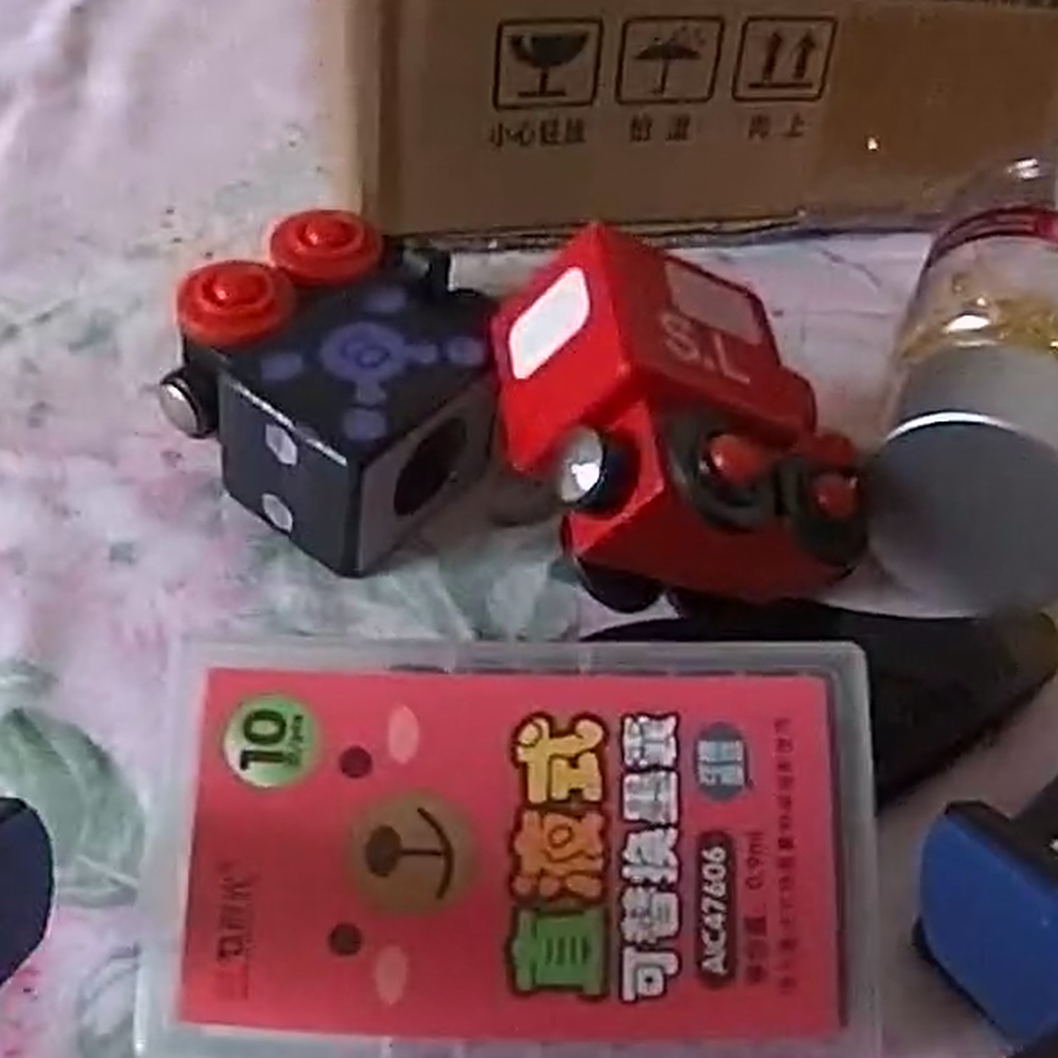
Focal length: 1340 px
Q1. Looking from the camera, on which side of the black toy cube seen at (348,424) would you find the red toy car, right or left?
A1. right

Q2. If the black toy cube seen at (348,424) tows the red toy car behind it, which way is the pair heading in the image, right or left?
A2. left

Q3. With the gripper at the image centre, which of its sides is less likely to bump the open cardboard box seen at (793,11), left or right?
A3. left

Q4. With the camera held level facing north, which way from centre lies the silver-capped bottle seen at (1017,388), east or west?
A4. east

